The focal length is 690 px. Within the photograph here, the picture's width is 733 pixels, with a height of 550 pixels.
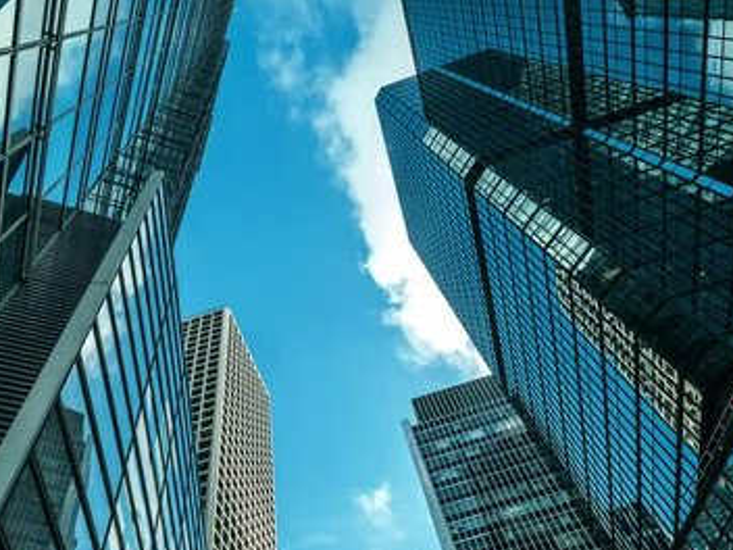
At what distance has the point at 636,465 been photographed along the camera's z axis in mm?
57276

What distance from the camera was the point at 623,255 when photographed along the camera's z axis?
57545 millimetres

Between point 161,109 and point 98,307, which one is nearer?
point 98,307

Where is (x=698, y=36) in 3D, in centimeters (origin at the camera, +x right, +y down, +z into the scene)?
(2139, -1547, 4862)

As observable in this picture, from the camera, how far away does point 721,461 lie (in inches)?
1065

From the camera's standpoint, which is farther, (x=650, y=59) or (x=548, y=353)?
(x=548, y=353)

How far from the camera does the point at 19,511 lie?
9.54 meters

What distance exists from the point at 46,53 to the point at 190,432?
20.5 metres

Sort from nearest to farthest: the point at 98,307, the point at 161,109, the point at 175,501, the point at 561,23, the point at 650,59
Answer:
the point at 98,307
the point at 175,501
the point at 161,109
the point at 650,59
the point at 561,23

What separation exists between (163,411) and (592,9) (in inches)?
2024

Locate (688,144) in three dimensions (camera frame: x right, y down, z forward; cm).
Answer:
(2338, -947, 5439)

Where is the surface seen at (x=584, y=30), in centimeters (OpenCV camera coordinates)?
(1863, -2124, 6387)

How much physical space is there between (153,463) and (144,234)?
7.75 m

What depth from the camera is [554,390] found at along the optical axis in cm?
7887

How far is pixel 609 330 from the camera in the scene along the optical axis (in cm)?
5655

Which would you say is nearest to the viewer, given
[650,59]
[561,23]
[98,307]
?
[98,307]

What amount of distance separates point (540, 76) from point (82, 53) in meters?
68.8

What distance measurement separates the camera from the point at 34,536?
33.0ft

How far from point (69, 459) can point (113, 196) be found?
2028 cm

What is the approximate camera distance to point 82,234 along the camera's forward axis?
24052mm

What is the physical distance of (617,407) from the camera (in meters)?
57.7

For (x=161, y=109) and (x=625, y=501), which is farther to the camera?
(x=625, y=501)

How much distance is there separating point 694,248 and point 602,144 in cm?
1803
